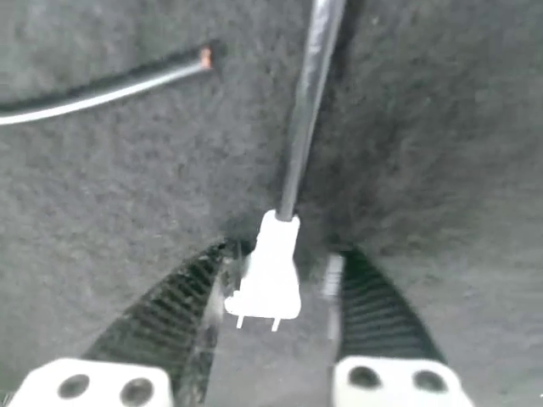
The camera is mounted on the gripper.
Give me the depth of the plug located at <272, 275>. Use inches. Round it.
It's roughly 4 in from the lens.
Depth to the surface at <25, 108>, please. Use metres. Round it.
Roughly 0.08 m.
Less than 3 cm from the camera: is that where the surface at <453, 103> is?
No
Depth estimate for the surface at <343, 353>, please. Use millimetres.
Looks like 82 mm.
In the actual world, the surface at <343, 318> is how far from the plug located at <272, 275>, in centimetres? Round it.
Roughly 3 cm in a straight line.
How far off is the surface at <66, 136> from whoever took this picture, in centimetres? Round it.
I'd estimate 9 cm.
